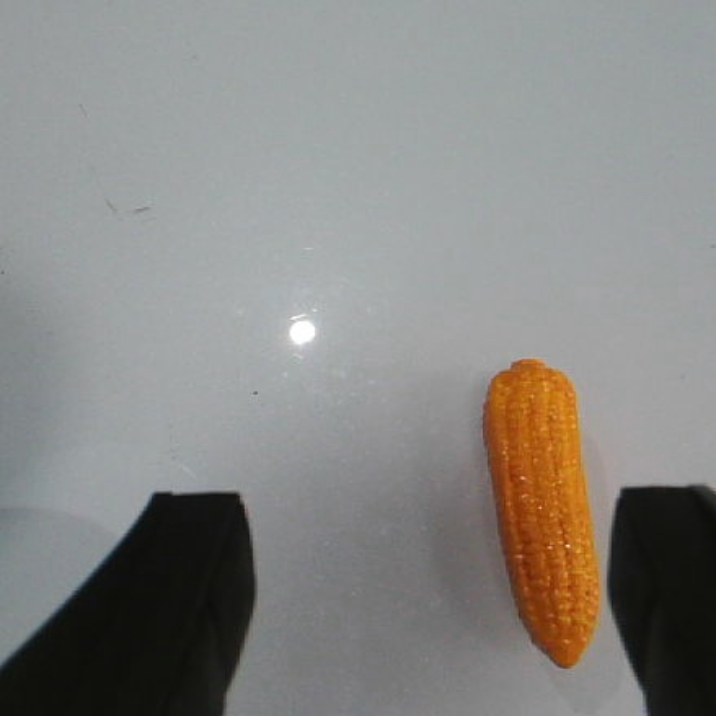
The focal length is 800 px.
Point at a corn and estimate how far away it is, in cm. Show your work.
Position in the image: (532, 433)
Endpoints: (522, 361), (562, 665)
Apparent span = √((562 − 522)² + (665 − 361)²) = 307 px
Actual span ≈ 13.7 cm
Distance from the camera = focal length × actual span ÷ apparent span = 800 × 13.7 ÷ 307 = 35.7 cm
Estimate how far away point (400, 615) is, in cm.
38.2
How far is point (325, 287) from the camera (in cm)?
47.5
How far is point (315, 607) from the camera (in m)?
0.388
